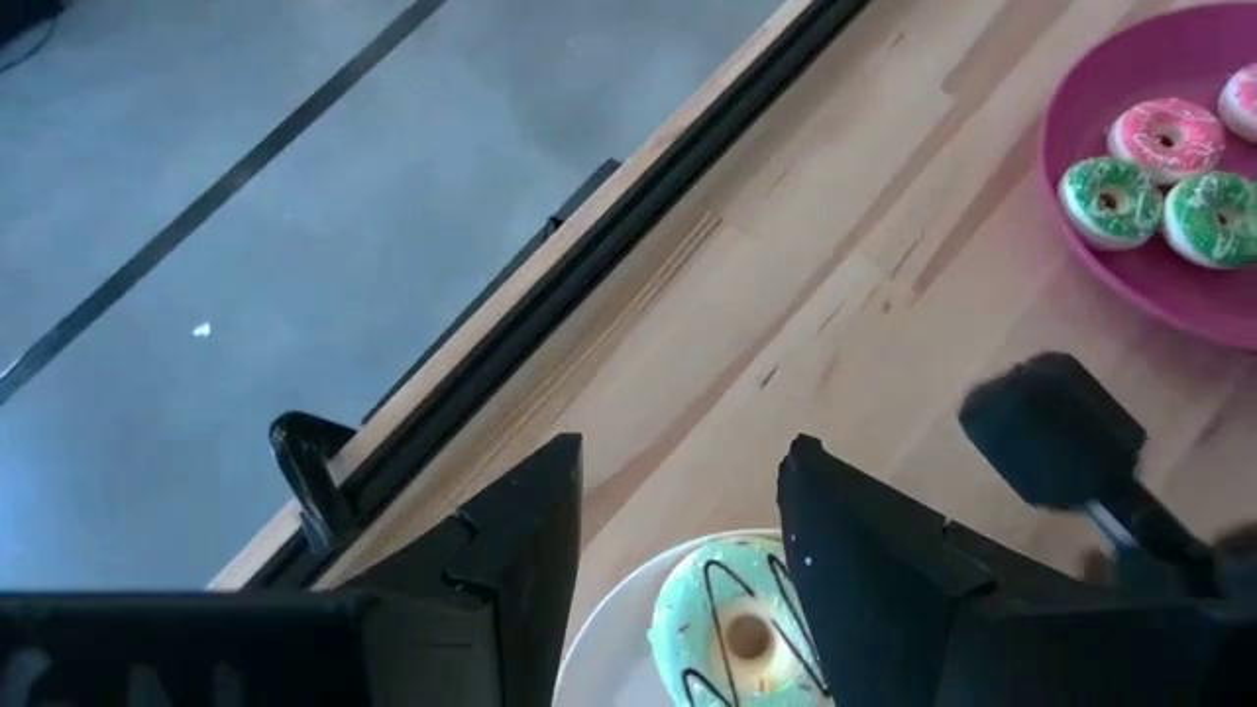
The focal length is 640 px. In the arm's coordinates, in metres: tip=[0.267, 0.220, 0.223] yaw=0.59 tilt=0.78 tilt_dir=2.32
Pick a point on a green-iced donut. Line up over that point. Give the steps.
Green-iced donut: at (1210, 203)
Going straight down, the gripper lands at: (728, 574)
Gap right in the picture ≈ 0.242 m
Gap up in the picture ≈ 0.165 m
Picture right, in the arm's axes = (cos(yaw), sin(yaw)) = (cos(0.59), sin(0.59)) = (0.831, 0.556)
Picture up, in the arm's axes = (-sin(yaw), cos(yaw)) = (-0.556, 0.831)
Move = gap right × picture right + gap up × picture up = 0.242 × (0.831, 0.556) + 0.165 × (-0.556, 0.831) = (0.109, 0.272) m
Target = tip + move = (0.267, 0.220) + (0.109, 0.272) = (0.376, 0.492) m
Length of the move = √(0.109² + 0.272²) = 0.293 m
Lined up before the move (within 0.02 m)? 0.293 ≥ 0.02, so no
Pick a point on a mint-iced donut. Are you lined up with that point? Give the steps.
Mint-iced donut: at (1110, 197)
Going straight down, the gripper lands at: (728, 574)
Gap right in the picture ≈ 0.201 m
Gap up in the picture ≈ 0.175 m
Picture right, in the arm's axes = (cos(yaw), sin(yaw)) = (cos(0.59), sin(0.59)) = (0.831, 0.556)
Picture up, in the arm's axes = (-sin(yaw), cos(yaw)) = (-0.556, 0.831)
Move = gap right × picture right + gap up × picture up = 0.201 × (0.831, 0.556) + 0.175 × (-0.556, 0.831) = (0.070, 0.257) m
Target = tip + move = (0.267, 0.220) + (0.070, 0.257) = (0.337, 0.477) m
Length of the move = √(0.070² + 0.257²) = 0.266 m
Lined up (within 0.02 m)? 0.266 ≥ 0.02, so no
